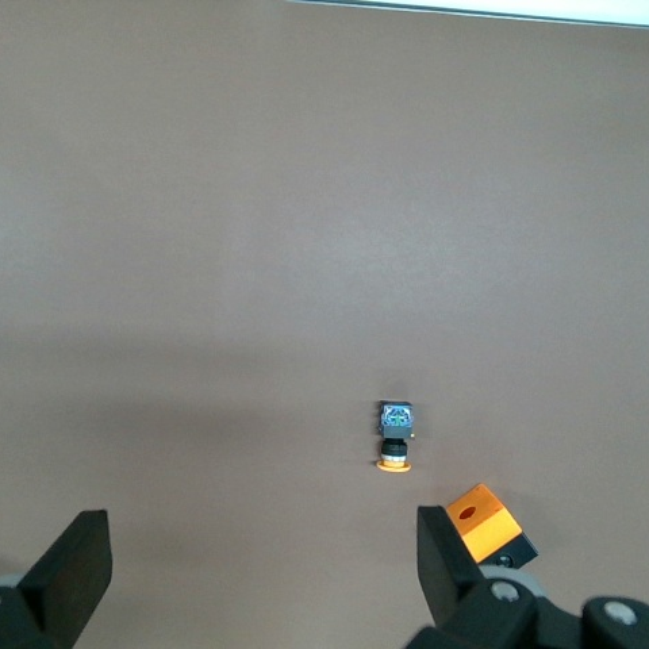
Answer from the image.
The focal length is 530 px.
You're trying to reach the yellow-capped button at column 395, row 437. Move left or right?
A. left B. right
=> B
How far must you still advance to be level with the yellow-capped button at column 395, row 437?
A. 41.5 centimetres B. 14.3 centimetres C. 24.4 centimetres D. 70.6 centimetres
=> A
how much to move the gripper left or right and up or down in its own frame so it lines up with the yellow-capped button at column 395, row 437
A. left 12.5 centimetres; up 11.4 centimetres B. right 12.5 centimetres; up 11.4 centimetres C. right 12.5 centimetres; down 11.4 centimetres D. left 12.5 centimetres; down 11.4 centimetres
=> C
